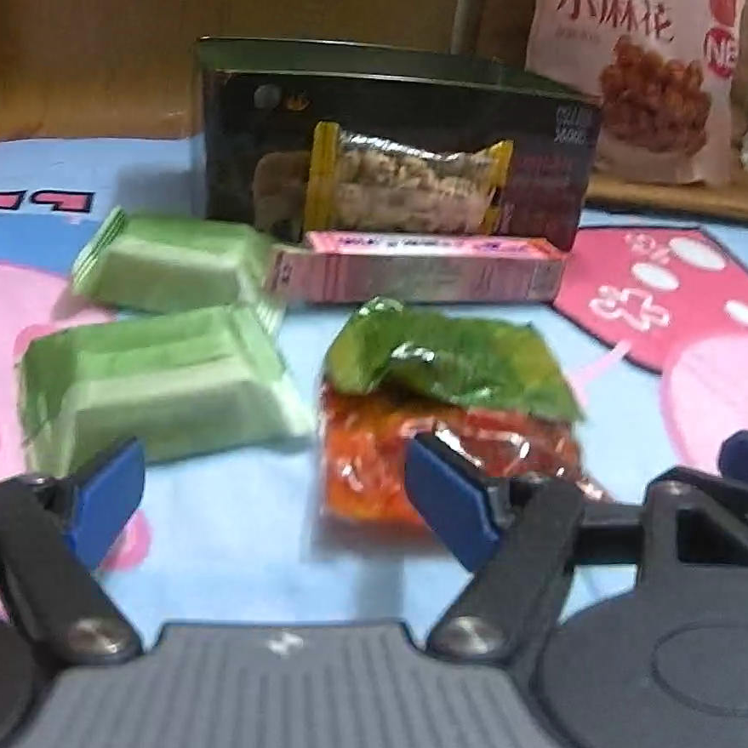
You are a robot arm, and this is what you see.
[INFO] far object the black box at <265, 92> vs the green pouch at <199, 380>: The black box
